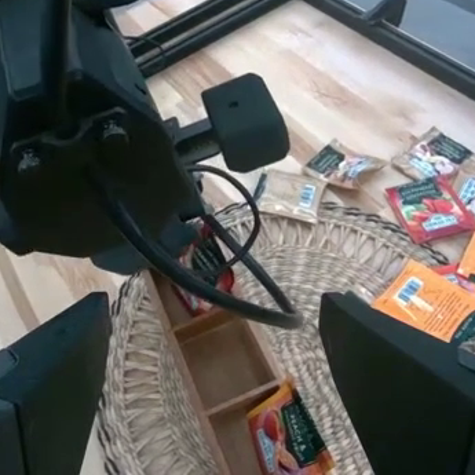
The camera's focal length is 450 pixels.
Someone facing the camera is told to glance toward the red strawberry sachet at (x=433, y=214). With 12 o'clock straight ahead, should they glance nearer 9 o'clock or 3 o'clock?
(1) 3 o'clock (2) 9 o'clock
(2) 9 o'clock
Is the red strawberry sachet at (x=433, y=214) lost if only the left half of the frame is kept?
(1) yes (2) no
(1) yes
